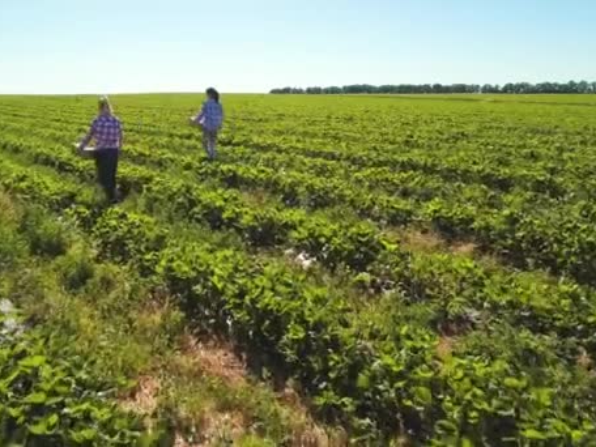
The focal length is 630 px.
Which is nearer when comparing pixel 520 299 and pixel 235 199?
pixel 520 299

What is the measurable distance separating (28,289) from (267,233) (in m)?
3.37

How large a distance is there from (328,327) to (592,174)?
11.5m

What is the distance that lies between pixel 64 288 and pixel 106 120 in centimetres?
452

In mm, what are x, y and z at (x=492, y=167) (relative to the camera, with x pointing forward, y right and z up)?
(14524, 4420, 1266)

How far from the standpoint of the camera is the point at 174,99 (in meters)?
72.4

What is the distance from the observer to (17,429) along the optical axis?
3674 mm

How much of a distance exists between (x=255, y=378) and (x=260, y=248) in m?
3.48

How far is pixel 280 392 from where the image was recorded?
16.3 feet

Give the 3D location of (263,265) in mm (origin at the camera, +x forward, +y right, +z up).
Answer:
(6787, -372, -456)

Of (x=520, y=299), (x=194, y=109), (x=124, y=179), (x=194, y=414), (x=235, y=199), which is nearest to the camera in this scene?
(x=194, y=414)

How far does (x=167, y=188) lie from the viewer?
11.1 metres

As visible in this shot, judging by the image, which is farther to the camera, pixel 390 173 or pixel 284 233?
pixel 390 173

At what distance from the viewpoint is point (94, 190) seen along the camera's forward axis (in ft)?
36.1

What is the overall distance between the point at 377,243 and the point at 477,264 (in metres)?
1.21

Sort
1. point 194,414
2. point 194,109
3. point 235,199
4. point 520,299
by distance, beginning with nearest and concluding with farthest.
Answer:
point 194,414 → point 520,299 → point 235,199 → point 194,109

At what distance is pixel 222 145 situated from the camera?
20.1 meters

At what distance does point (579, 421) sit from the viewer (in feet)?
12.8

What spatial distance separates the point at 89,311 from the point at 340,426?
300 centimetres

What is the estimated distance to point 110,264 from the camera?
7553 mm

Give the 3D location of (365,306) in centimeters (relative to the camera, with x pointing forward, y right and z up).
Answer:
(646, 68, -84)

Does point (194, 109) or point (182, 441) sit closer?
point (182, 441)

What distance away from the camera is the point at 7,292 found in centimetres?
640
